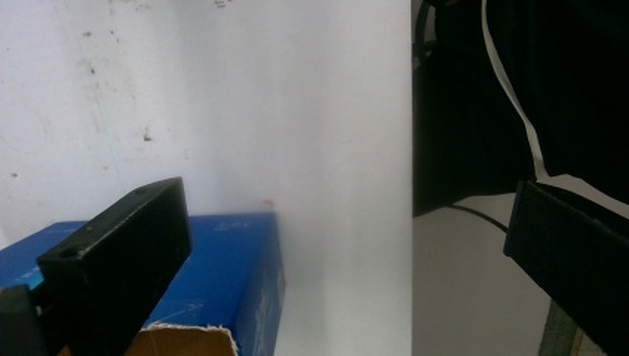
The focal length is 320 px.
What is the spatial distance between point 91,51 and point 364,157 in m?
0.272

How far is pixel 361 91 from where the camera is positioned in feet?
0.968

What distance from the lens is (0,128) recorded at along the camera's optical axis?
31.9 cm

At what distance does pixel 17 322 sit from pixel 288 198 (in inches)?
11.07

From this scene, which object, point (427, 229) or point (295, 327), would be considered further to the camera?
point (427, 229)

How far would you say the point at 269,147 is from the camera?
1.034 ft

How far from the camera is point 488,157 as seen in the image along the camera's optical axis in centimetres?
40.4

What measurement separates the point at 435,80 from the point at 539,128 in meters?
0.132

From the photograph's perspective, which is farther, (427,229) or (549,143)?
(427,229)

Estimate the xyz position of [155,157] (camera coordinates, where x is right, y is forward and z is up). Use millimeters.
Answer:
(-161, 323, 21)

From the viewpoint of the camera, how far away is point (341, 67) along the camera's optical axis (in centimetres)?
28.9

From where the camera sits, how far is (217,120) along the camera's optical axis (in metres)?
0.309

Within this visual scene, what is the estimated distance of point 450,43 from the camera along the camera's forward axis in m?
0.385

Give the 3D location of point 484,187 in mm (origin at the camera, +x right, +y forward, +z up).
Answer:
(225, 426, -12)

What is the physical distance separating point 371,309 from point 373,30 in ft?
0.968

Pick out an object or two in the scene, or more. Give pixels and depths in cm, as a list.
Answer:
- carton (223,273): 23.7 cm

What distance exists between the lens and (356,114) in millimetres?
302

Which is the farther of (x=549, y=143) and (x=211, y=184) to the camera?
(x=549, y=143)
